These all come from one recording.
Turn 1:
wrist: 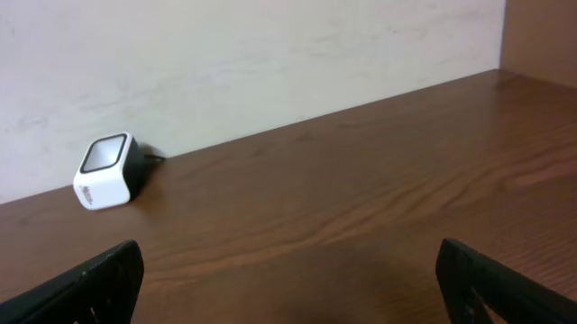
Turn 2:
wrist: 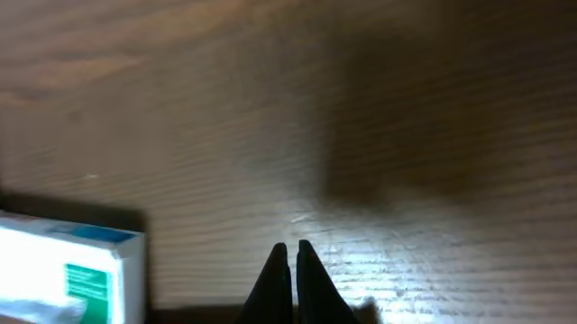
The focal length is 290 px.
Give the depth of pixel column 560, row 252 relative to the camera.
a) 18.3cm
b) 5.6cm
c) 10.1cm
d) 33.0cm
c

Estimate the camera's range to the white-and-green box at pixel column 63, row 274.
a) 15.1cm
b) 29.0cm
a

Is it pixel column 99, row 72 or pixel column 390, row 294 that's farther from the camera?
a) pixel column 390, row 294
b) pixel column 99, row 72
b

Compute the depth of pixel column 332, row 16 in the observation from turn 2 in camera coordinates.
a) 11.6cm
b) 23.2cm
a

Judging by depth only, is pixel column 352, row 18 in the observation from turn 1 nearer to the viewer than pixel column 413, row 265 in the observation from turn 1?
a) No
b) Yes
a

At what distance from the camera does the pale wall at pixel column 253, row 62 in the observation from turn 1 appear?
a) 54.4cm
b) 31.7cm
a

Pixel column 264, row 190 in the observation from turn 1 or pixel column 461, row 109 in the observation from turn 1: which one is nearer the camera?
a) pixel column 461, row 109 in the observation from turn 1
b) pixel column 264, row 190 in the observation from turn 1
b

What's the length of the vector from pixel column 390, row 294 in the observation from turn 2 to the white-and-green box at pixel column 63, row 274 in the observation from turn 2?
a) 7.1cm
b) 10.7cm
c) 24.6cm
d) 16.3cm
d

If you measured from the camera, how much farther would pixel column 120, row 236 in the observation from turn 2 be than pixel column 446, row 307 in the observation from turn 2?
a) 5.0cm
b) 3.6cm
b

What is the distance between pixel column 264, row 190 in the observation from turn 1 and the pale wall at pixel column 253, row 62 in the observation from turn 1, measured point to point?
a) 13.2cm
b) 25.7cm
b

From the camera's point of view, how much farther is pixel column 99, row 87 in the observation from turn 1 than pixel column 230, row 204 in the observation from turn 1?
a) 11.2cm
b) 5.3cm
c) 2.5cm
a

